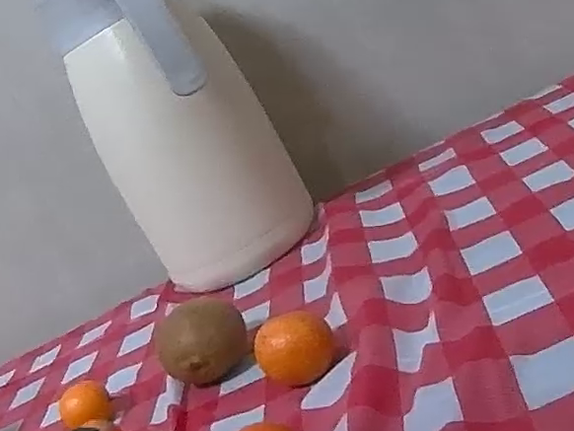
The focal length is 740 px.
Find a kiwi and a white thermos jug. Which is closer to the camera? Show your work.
Kiwi: at (198, 339), depth: about 38.5 cm
White thermos jug: at (186, 143), depth: about 48.7 cm
Comparison: 38.5 < 48.7
Closer: kiwi
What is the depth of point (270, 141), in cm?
52.8
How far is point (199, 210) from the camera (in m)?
0.50
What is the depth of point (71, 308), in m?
0.67
